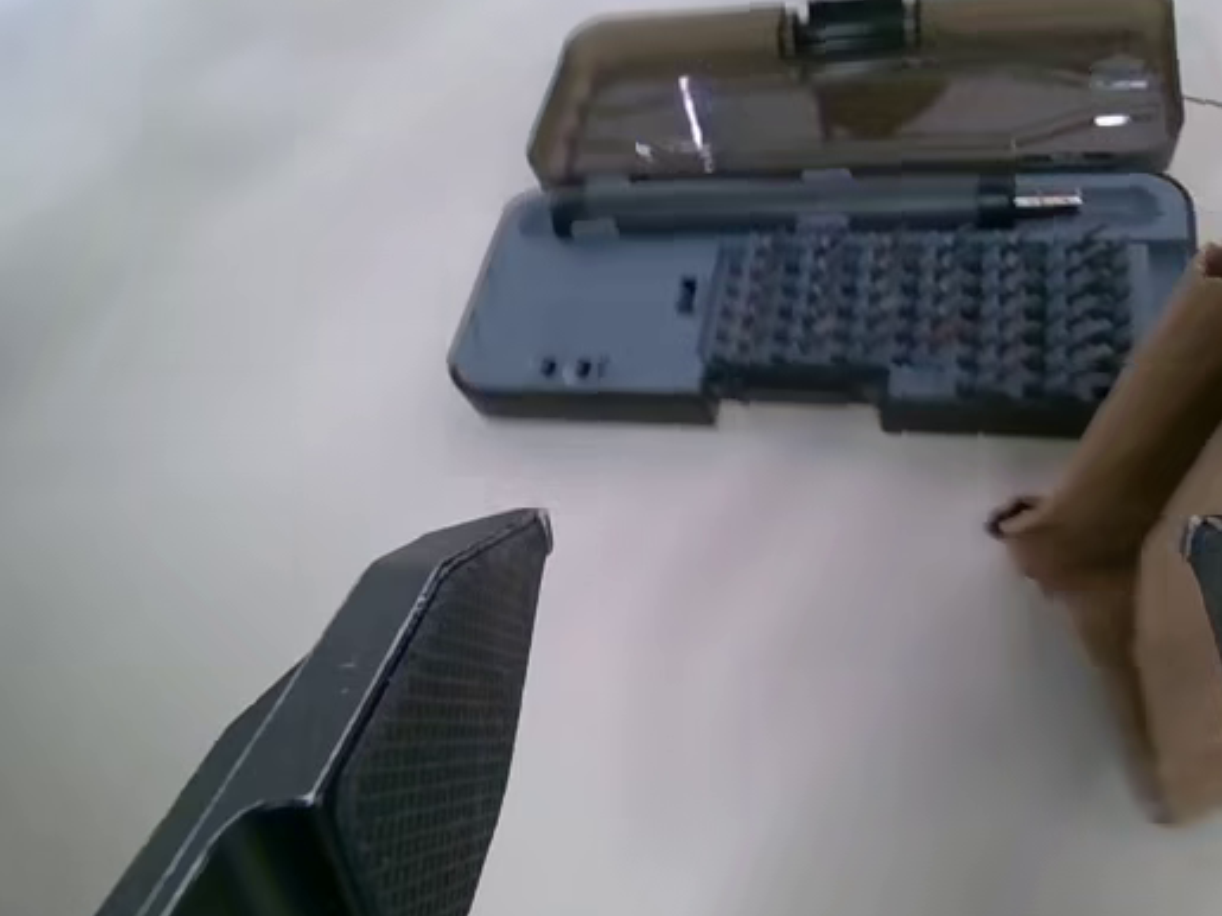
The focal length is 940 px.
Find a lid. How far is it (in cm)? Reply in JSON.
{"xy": [1047, 74], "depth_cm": 30.0}
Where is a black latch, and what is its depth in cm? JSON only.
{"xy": [862, 24], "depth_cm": 32.8}
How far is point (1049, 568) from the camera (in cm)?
20.5
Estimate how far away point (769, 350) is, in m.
0.254
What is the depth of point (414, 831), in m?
0.067
